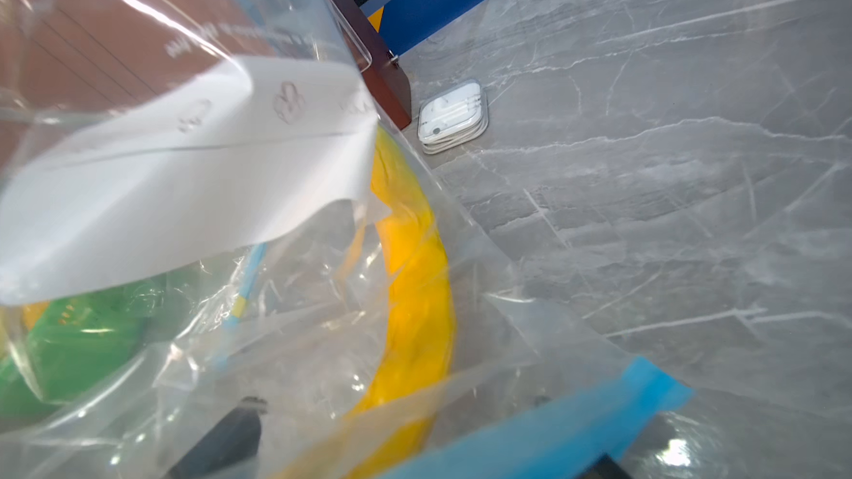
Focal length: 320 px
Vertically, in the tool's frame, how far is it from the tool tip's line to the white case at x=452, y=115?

1.8 inches up

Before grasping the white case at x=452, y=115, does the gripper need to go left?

nope

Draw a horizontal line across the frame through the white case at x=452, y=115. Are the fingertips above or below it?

below

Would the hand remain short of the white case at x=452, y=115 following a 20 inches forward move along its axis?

nope

